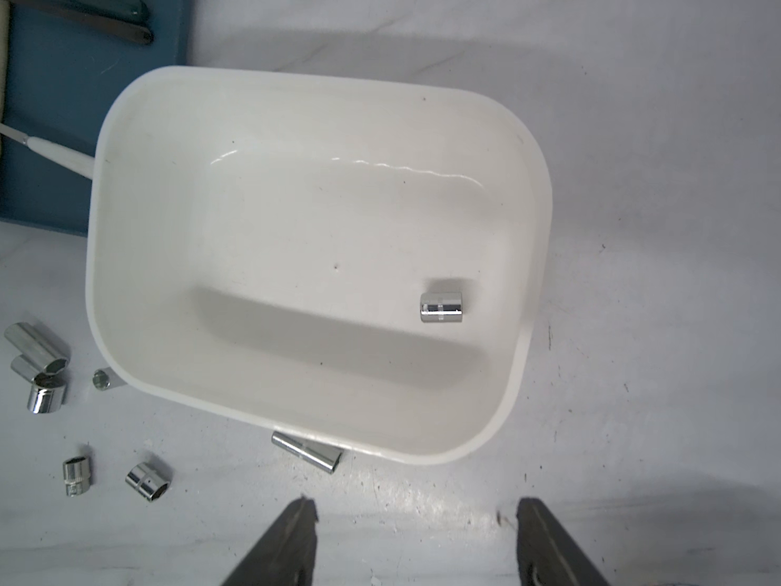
The left/right displacement of the short socket at x=77, y=466 relative to the tool tip is twenty-seven centimetres left.
